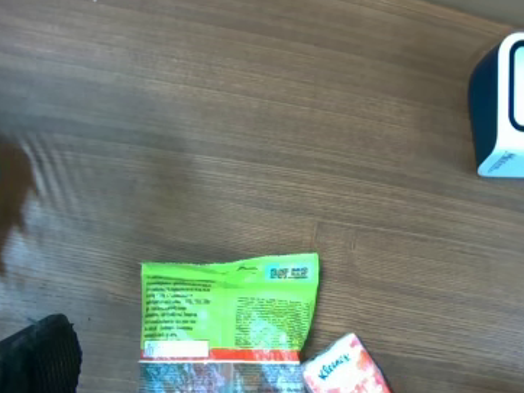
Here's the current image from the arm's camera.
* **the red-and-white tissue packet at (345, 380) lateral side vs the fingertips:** Right.
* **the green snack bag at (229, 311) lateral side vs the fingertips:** Left.
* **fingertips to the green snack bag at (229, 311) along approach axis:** 20.8 centimeters.
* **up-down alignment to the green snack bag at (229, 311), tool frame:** 18.2 centimeters down.
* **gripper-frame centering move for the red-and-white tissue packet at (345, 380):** 2.5 centimeters right, 22.4 centimeters down.
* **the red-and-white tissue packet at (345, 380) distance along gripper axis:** 17.9 centimeters.
